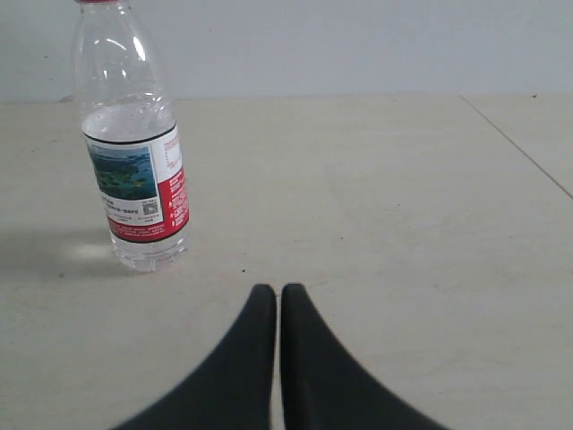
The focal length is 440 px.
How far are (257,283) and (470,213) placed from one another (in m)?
0.23

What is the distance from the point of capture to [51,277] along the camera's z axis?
0.36 m

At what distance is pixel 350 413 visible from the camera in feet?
0.20

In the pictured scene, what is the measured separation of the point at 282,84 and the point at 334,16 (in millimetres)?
119

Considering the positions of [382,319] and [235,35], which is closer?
[382,319]

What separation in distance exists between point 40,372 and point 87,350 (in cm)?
2.9

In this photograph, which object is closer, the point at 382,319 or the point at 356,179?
the point at 382,319

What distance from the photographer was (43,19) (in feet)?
1.88

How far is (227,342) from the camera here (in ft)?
0.28

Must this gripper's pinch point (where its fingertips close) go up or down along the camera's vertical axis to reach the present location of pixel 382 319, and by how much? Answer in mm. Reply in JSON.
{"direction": "down", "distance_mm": 59}

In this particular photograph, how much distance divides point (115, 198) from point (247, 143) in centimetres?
25.2

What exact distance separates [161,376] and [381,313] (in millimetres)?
162

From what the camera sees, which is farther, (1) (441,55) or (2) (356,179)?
(1) (441,55)

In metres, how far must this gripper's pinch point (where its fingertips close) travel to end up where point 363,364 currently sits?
0.20

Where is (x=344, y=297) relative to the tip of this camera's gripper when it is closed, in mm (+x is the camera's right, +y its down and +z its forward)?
(47, 47, 225)

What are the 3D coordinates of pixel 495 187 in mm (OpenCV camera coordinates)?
(226, -10, 478)

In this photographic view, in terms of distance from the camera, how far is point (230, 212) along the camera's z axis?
43.5cm

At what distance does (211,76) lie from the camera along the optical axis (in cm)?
64.3

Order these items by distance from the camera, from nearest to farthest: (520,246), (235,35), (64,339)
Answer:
(64,339), (520,246), (235,35)

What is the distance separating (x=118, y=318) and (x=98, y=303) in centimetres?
2.4

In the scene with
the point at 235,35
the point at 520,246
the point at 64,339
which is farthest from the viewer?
the point at 235,35

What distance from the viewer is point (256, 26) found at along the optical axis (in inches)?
23.80

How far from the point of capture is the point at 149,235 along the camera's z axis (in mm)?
345

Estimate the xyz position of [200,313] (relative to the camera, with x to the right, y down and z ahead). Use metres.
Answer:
(-0.063, 0.087, 0.331)

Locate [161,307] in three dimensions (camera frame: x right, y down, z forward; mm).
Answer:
(-93, 84, 335)

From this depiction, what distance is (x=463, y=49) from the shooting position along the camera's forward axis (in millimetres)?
649

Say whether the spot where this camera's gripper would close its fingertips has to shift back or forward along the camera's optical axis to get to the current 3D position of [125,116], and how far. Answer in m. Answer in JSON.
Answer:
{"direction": "forward", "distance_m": 0.173}
